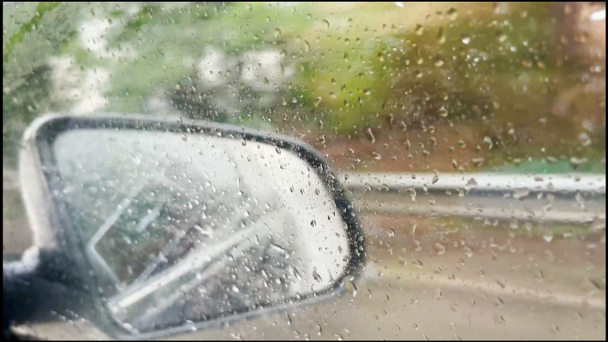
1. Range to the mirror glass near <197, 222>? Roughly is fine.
about 324mm
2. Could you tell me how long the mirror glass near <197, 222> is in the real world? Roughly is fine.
about 168mm
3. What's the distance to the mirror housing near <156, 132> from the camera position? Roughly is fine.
about 329mm
